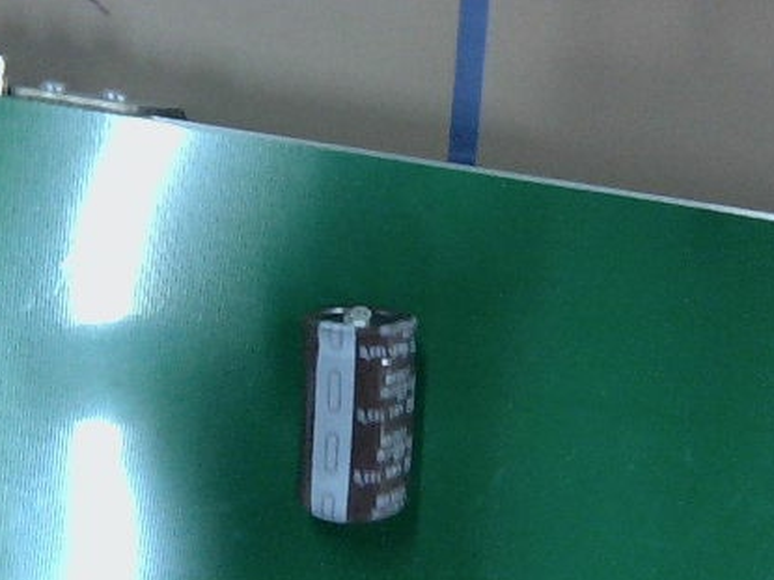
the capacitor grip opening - 0.029 m
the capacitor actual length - 0.058 m
